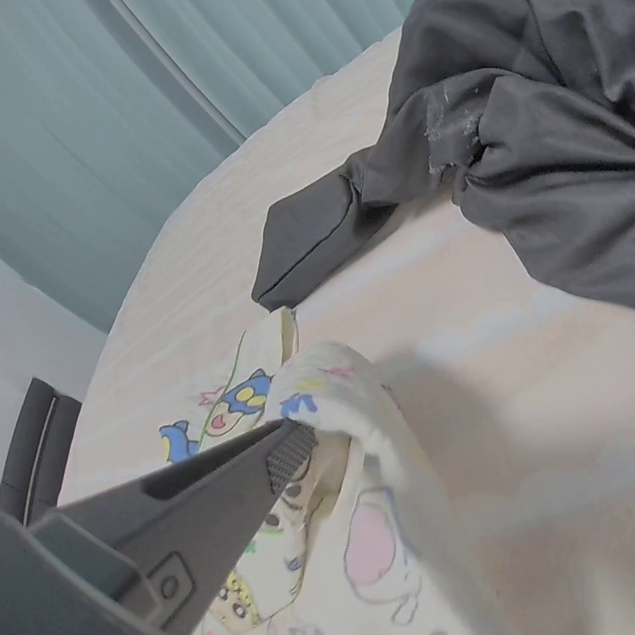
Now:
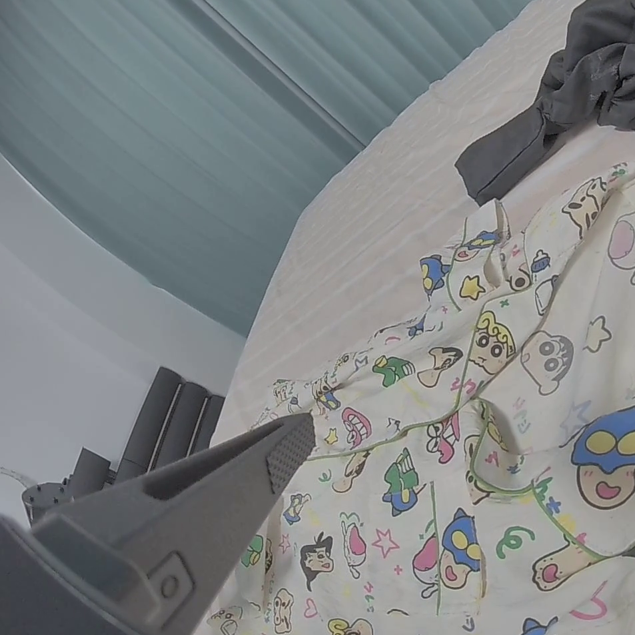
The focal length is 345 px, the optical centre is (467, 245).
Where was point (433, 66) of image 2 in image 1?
[331, 56]
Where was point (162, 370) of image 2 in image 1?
[35, 381]
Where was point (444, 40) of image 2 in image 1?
[346, 28]
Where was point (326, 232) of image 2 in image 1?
[170, 259]
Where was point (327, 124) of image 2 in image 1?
[207, 114]
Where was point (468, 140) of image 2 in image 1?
[309, 174]
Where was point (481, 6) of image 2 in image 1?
out of view
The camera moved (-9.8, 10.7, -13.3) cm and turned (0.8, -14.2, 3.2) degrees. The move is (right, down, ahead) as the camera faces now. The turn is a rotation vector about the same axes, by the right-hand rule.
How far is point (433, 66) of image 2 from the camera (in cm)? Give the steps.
Same point in image 1: (331, 56)
Lens distortion: too large to triangulate
Estimated depth ≈ 133.5 cm
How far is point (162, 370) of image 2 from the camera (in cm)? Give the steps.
Same point in image 1: (35, 381)
Lens distortion: too large to triangulate
Estimated depth ≈ 155.8 cm
